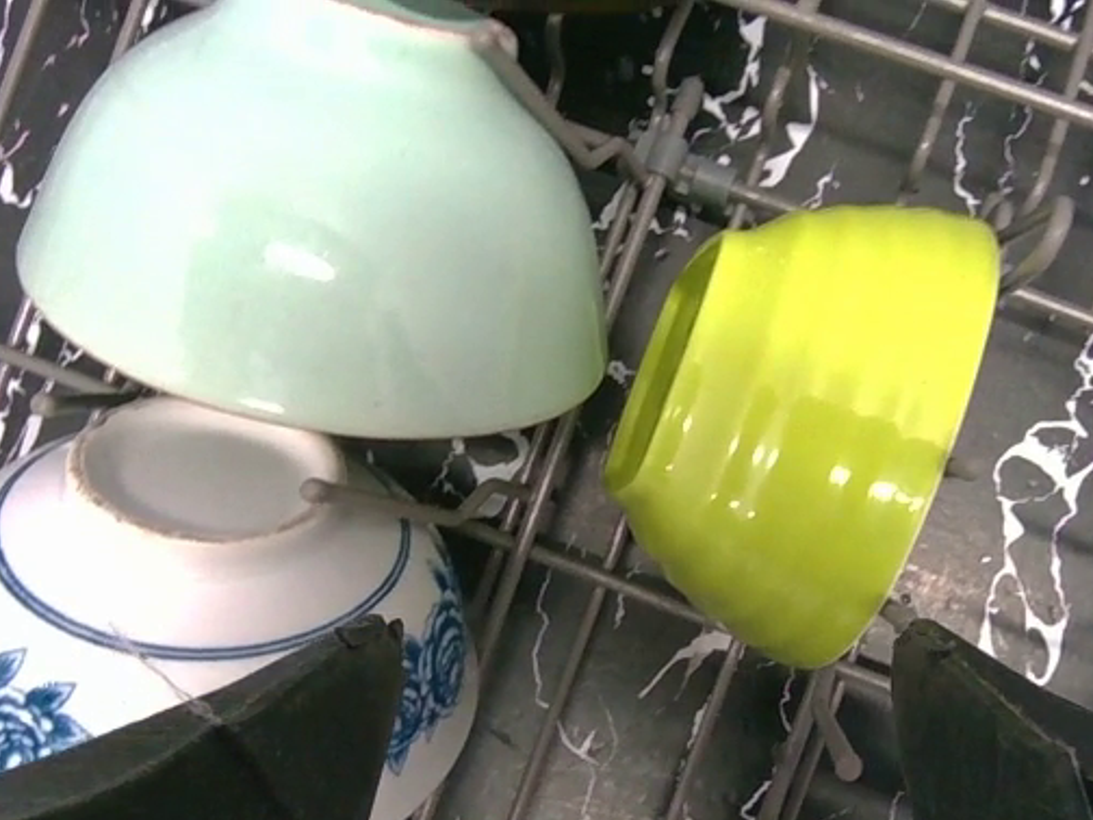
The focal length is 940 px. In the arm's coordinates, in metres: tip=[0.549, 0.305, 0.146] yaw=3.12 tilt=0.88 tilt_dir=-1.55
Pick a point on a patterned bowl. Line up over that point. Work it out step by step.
Patterned bowl: pixel (135, 567)
Spot straight below the gripper: (678, 596)
Offset right in the picture ≈ -0.088 m
Offset up in the picture ≈ 0.012 m
Picture right, in the arm's axes = (cos(yaw), sin(yaw)) = (cos(3.12), sin(3.12)) = (-1.000, 0.022)
Picture up, in the arm's axes = (-sin(yaw), cos(yaw)) = (-0.022, -1.000)
Move = offset right × picture right + offset up × picture up = -0.088 × (-1.000, 0.022) + 0.012 × (-0.022, -1.000) = (0.088, -0.014) m
New position = tip + move = (0.549, 0.305) + (0.088, -0.014) = (0.637, 0.291) m
Distance to move = √(0.088² + (-0.014)²) = 0.089 m
Lined up before the move (within 0.02 m)? 0.089 ≥ 0.02, so no
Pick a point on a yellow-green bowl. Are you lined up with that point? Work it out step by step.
Yellow-green bowl: pixel (812, 361)
Spot straight below the gripper: (678, 596)
Offset right in the picture ≈ 0.029 m
Offset up in the picture ≈ 0.048 m
Picture right, in the arm's axes = (cos(yaw), sin(yaw)) = (cos(3.12), sin(3.12)) = (-1.000, 0.022)
Picture up, in the arm's axes = (-sin(yaw), cos(yaw)) = (-0.022, -1.000)
Move = offset right × picture right + offset up × picture up = 0.029 × (-1.000, 0.022) + 0.048 × (-0.022, -1.000) = (-0.030, -0.047) m
New position = tip + move = (0.549, 0.305) + (-0.030, -0.047) = (0.519, 0.258) m
Distance to move = √((-0.030)² + (-0.047)²) = 0.056 m
Lined up (within 0.02 m)? 0.056 ≥ 0.02, so no
